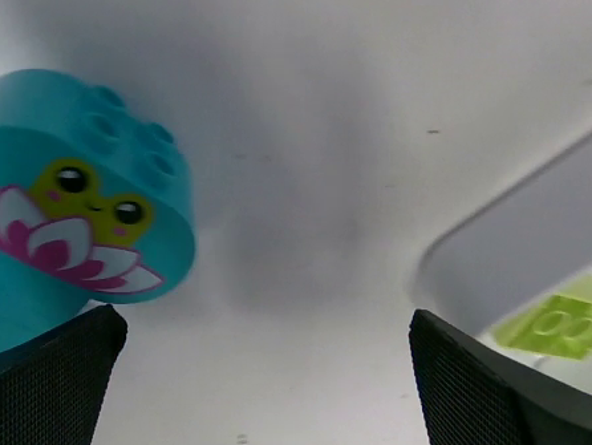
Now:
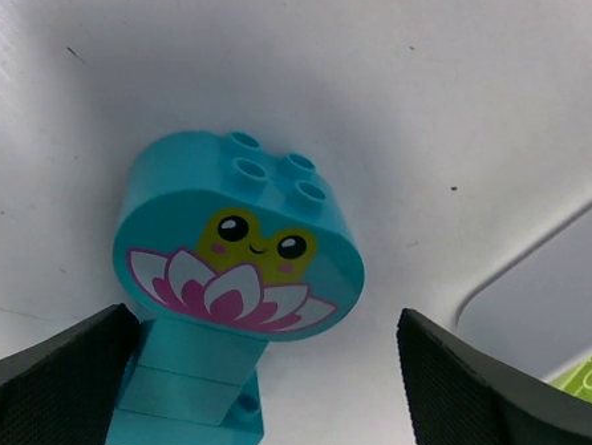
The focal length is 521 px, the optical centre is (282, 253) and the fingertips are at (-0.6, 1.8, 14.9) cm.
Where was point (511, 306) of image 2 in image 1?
[478, 250]
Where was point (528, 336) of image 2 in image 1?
[490, 279]
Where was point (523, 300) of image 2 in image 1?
[488, 246]
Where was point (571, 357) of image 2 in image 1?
[523, 302]
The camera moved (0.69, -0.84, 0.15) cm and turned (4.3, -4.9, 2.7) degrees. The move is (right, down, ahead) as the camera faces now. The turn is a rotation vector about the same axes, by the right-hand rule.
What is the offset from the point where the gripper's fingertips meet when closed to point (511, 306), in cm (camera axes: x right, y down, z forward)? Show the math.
Match in image 1: (478, 250)
Lens distortion: small
Without the rotation = (478, 250) rotated by (-4.3, 4.9, -2.7) degrees = (532, 279)
Shift in y = 279 − 306 = -27 px
Pixels from centre = 279 − 253 = 26 px
Depth = (focal length × move down − pixels from centre × move ahead) / shift = (521 × (-0.84) − 26 × 0.15) / (-27) = (-437.64 − 3.9) / (-27) = -441.54 / (-27) = 16.4 cm
Right of the camera = (x − centre x) × depth / focal length = (511 − 282) × 16.4 / 521 = 7.2 cm
Down from the camera = (y − centre y) × depth / focal length = (306 − 253) × 16.4 / 521 = 1.7 cm
Offset = (right, down, depth) − fingertips = (7.2, 1.7, 16.4) − (-0.6, 1.8, 14.9) = (7.8, -0.1, 1.5) cm
If I closed now, would that point be between the fingertips? no
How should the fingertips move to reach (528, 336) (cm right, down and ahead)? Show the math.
Match in image 1: (490, 279)
Lens distortion: small
Without the rotation = (490, 279) rotated by (-4.3, 4.9, -2.7) degrees = (547, 309)
Shift in y = 309 − 336 = -27 px
Pixels from centre = 309 − 253 = 56 px
Depth = (focal length × move down − pixels from centre × move ahead) / shift = (521 × (-0.84) − 56 × 0.15) / (-27) = (-437.64 − 8.4) / (-27) = -446.04 / (-27) = 16.5 cm
Right of the camera = (x − centre x) × depth / focal length = (528 − 282) × 16.5 / 521 = 7.8 cm
Down from the camera = (y − centre y) × depth / focal length = (336 − 253) × 16.5 / 521 = 2.6 cm
Offset = (right, down, depth) − fingertips = (7.8, 2.6, 16.5) − (-0.6, 1.8, 14.9) = (8.4, 0.8, 1.6) cm
If I closed now, would that point be between the fingertips? no
